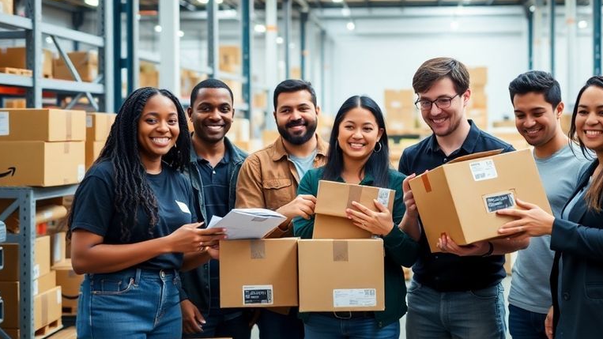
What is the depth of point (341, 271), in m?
2.119
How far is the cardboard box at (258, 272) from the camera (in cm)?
215.2
